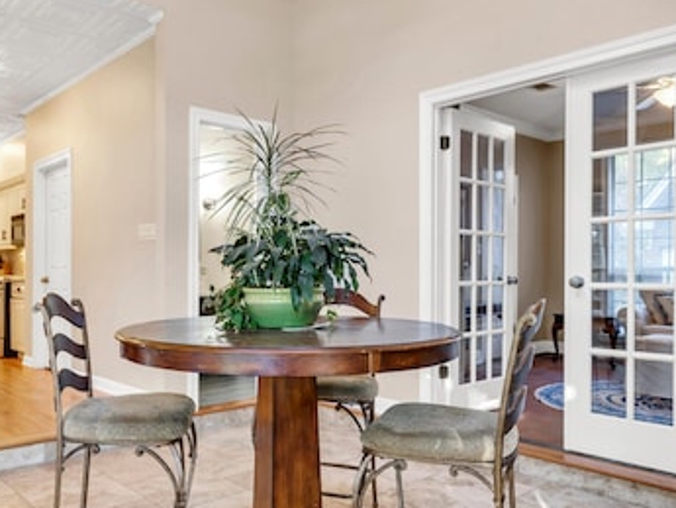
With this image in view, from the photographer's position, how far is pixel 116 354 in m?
4.63

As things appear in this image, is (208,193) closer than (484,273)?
No

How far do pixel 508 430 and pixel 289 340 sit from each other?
0.68 meters

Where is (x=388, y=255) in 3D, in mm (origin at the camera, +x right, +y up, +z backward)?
(326, -16, -4140)

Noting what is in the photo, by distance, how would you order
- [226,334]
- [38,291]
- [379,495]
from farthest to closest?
[38,291]
[379,495]
[226,334]

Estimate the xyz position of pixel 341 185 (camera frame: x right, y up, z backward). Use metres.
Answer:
(0.01, 0.49, -4.42)

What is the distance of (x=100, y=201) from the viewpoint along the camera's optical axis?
190 inches

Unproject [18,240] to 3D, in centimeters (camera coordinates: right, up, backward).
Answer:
(-371, 16, -678)

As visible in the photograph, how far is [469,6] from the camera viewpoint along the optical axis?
374cm

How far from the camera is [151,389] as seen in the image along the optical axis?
13.8ft

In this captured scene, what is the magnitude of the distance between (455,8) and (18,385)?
14.0ft

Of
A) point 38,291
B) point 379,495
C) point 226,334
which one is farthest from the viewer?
point 38,291

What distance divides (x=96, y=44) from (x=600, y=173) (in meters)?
3.56

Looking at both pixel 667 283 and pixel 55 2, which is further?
pixel 55 2

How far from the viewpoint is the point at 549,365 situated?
644 centimetres

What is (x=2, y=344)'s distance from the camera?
6.36 metres

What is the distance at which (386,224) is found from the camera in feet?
13.7

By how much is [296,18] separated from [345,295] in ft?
9.27

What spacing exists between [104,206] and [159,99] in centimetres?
122

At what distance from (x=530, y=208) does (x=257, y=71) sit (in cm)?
398

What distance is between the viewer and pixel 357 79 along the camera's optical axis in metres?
4.35

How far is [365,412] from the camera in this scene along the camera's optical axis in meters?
2.69

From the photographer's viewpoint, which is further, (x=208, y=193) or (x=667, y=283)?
(x=208, y=193)
